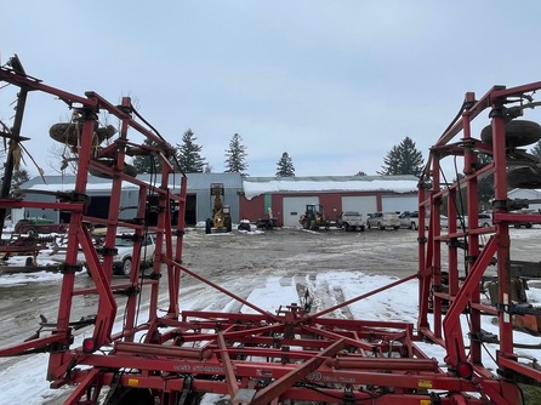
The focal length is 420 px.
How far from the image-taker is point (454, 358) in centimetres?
357

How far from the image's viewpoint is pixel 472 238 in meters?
3.57

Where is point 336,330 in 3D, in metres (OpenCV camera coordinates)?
(0.81, 1.55, 5.27)

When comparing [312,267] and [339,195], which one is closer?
[312,267]

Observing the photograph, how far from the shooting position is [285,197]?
4301 centimetres

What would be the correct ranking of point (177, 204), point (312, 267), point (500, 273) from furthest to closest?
point (312, 267)
point (177, 204)
point (500, 273)

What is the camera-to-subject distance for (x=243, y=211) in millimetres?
42629

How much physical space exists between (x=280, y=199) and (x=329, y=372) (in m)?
40.0

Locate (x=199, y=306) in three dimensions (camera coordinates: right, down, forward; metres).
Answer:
(-1.54, 2.24, 9.43)

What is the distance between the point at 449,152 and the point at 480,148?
1.99 feet

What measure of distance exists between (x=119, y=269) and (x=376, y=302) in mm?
8992

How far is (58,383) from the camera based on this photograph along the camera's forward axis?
11.0ft

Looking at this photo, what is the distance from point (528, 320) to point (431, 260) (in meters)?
1.62

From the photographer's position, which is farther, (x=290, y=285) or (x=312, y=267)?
(x=312, y=267)

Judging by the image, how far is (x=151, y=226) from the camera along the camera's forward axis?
17.9 feet

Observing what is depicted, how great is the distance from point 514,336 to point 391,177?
5139cm

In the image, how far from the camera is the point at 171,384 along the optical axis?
3237mm

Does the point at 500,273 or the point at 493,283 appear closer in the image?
the point at 500,273

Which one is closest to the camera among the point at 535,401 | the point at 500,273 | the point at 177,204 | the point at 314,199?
the point at 500,273

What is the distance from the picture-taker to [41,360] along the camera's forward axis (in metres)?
5.90

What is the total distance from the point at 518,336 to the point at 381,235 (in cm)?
2528

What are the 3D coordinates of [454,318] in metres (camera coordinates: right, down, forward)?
(1.52, 0.95, 3.56)

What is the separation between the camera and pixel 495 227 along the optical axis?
3.06m
